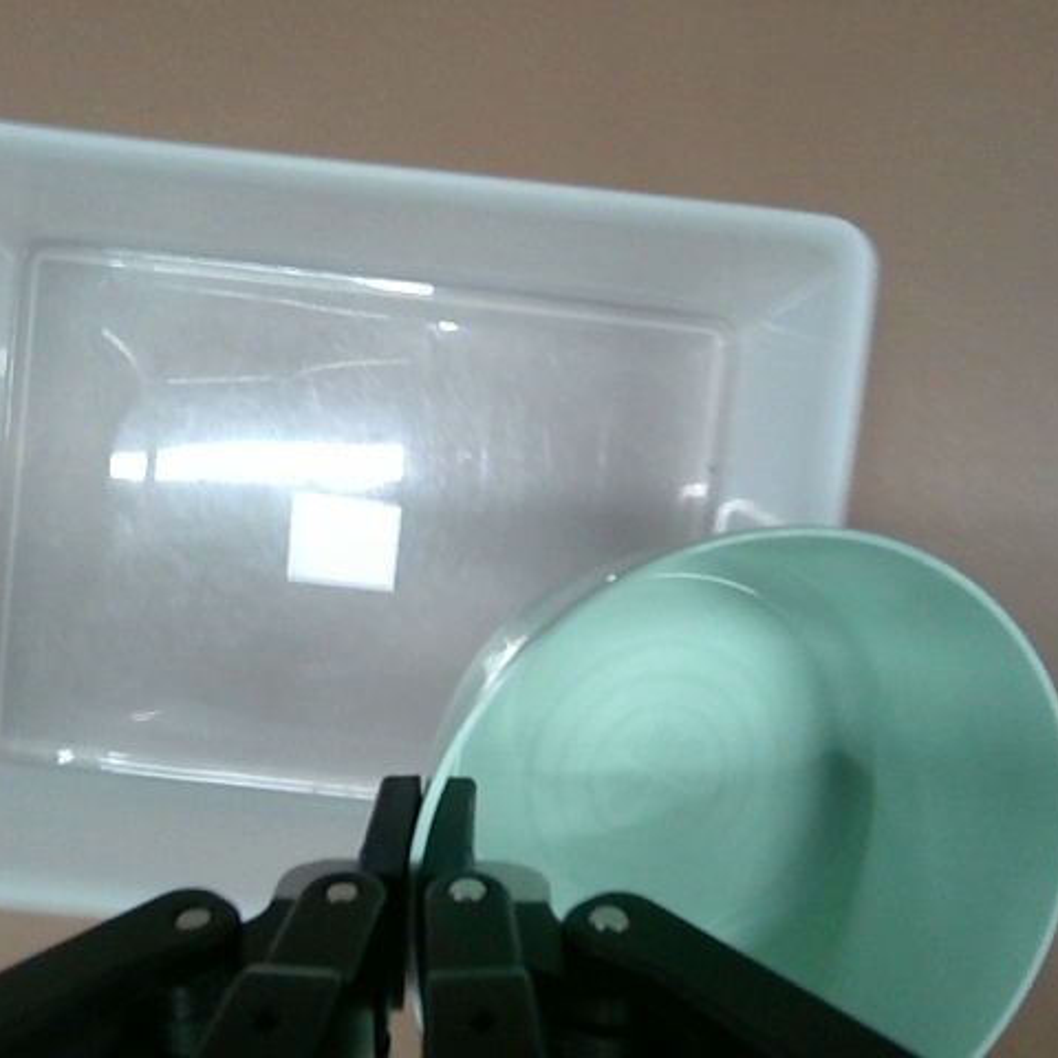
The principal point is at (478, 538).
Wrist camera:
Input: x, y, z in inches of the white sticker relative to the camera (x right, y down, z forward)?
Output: (-2.2, 0.0, 14.1)
